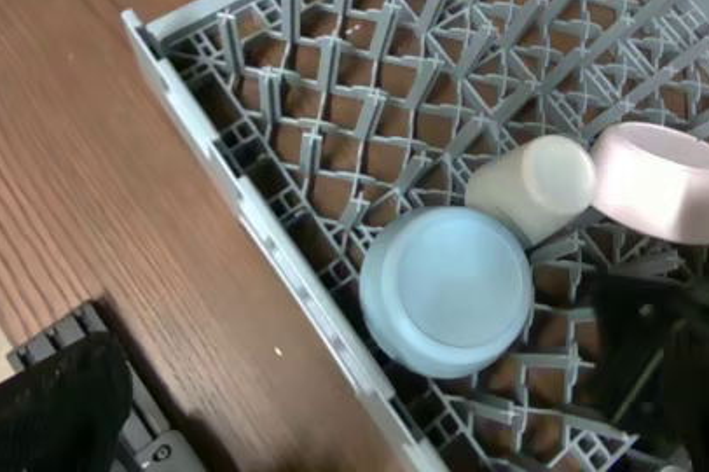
Would you say the bowl at [669, 180] is less than 20 cm from the gripper's fingertips?
A: Yes
B: No
=> B
